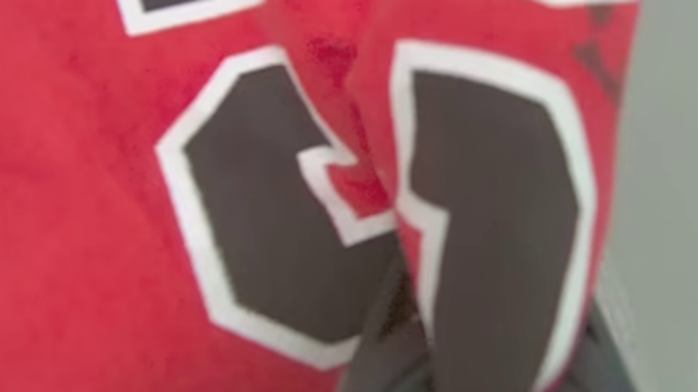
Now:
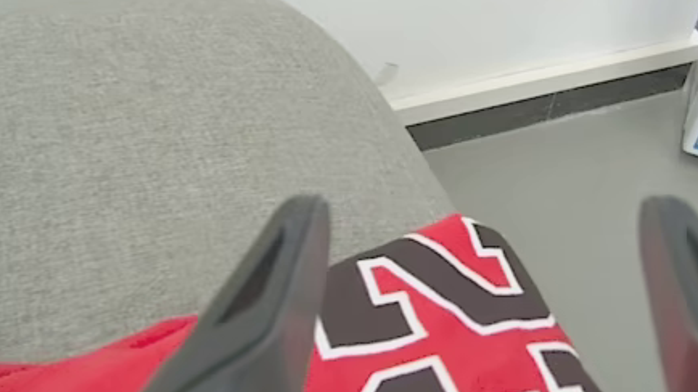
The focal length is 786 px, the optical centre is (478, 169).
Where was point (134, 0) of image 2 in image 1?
out of view
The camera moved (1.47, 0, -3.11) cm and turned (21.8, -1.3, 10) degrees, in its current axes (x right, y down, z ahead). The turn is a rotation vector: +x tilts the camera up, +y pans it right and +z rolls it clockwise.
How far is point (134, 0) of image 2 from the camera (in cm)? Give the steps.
Match in image 1: out of view, so can't triangulate
Estimated depth ≈ 35.5 cm
